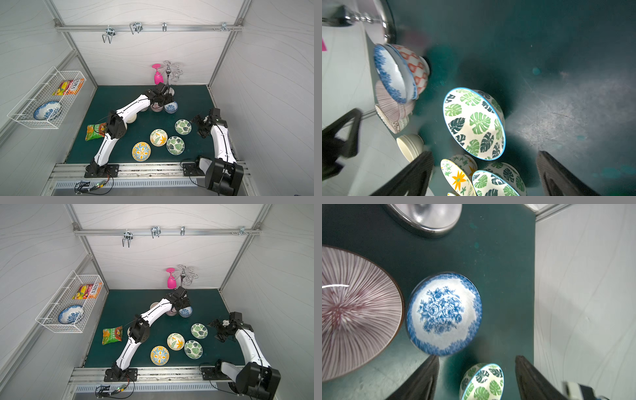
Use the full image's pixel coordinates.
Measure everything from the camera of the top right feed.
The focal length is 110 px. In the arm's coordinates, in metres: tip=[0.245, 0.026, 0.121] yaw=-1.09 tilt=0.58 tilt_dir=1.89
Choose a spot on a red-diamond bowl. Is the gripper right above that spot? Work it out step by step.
Red-diamond bowl: at (419, 71)
Going straight down, the gripper lands at: (518, 106)
Gap right in the picture ≈ -0.204 m
Gap up in the picture ≈ 0.042 m
Picture right, in the arm's axes = (cos(yaw), sin(yaw)) = (cos(-1.09), sin(-1.09)) = (0.462, -0.887)
Picture up, in the arm's axes = (-sin(yaw), cos(yaw)) = (0.887, 0.462)
Move = gap right × picture right + gap up × picture up = -0.204 × (0.462, -0.887) + 0.042 × (0.887, 0.462) = (-0.057, 0.200) m
New position = tip + move = (0.245, 0.026) + (-0.057, 0.200) = (0.188, 0.226) m
Distance to move = √((-0.057)² + 0.200²) = 0.208 m
Lined up (within 0.02 m)? 0.208 ≥ 0.02, so no
